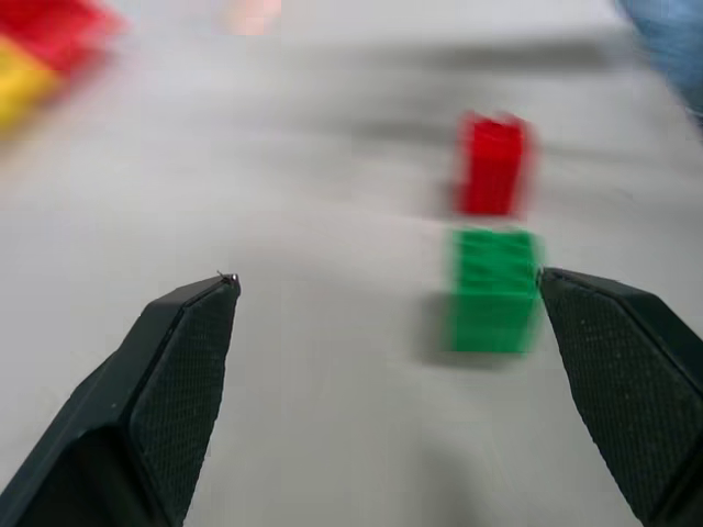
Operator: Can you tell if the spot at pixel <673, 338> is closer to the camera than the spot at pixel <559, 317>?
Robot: yes
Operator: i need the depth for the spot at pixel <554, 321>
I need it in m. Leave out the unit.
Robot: 0.096
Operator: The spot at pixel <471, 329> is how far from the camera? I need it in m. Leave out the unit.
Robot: 0.157
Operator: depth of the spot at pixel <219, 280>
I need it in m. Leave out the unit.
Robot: 0.095
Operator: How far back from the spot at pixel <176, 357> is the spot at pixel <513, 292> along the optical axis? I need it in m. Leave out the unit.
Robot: 0.075
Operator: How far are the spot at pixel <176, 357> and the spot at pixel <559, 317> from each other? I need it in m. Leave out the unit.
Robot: 0.077
